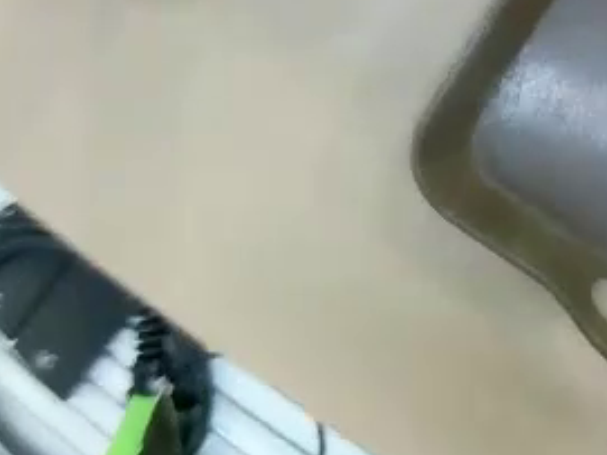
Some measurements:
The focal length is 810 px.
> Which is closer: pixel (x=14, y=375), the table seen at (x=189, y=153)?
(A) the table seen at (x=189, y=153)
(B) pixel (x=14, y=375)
(A) the table seen at (x=189, y=153)
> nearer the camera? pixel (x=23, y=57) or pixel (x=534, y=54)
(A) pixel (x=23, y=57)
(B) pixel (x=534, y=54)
(B) pixel (x=534, y=54)
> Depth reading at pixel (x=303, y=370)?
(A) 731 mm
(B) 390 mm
(B) 390 mm
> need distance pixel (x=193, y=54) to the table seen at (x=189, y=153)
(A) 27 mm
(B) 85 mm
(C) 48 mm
(C) 48 mm
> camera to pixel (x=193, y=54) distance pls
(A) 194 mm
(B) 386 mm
(B) 386 mm
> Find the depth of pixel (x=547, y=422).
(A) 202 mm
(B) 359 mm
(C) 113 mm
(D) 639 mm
(B) 359 mm
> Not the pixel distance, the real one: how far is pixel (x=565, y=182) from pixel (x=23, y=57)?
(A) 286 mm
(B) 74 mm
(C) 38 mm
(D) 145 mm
(A) 286 mm
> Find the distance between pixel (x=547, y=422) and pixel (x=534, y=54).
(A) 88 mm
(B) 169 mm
(B) 169 mm
